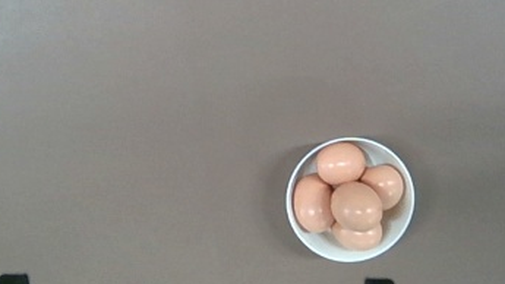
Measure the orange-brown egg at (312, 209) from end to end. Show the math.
True size ≈ 5.2 cm
Edge pixels: (311, 174), (314, 231)
Apparent size = √((314 − 311)² + (231 − 174)²) = 57 px
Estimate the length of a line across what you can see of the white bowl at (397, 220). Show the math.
True size ≈ 12.1 cm
Edge pixels: (286, 199), (414, 199)
Apparent size = 414 − 286 = 128 px
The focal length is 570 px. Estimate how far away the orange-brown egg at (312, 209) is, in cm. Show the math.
Distance = focal length × true size ÷ apparent size = 570 × 5.2 ÷ 57 = 52.0 cm
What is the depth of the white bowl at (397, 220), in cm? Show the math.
Distance = focal length × true size ÷ apparent size = 570 × 12.1 ÷ 128 = 53.9 cm
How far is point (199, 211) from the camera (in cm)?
57.5
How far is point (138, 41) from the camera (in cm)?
55.8
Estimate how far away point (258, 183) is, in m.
0.571
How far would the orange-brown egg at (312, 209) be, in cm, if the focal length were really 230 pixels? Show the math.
Distance = focal length × true size ÷ apparent size = 230 × 5.2 ÷ 57 = 21.0 cm
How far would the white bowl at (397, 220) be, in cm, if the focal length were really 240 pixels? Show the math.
Distance = focal length × true size ÷ apparent size = 240 × 12.1 ÷ 128 = 22.7 cm
